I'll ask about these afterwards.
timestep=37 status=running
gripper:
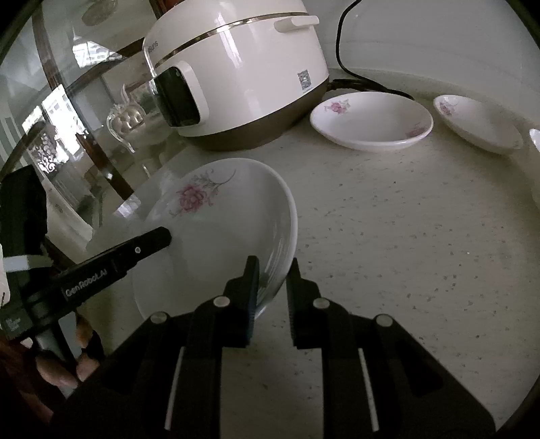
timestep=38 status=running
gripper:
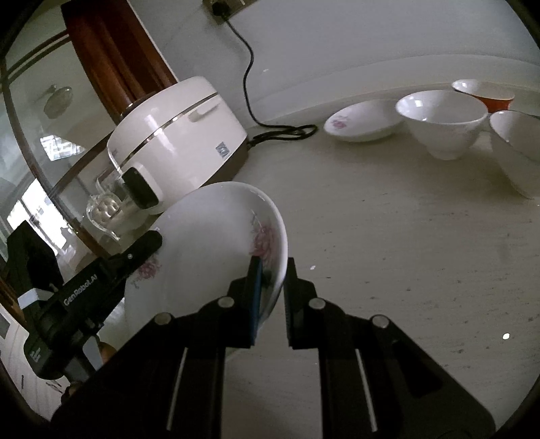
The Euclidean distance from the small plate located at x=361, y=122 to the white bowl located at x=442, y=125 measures 213mm.
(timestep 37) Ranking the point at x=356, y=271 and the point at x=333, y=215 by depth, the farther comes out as the point at x=333, y=215.
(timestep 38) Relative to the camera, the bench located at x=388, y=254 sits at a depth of 140mm.
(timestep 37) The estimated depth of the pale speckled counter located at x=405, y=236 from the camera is 124mm.
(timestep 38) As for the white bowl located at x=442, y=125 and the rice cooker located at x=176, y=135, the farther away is the rice cooker.
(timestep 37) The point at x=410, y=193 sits 145mm from the camera.
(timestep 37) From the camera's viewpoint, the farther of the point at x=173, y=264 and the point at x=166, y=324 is the point at x=173, y=264.
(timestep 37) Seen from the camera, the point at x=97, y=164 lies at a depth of 320mm.
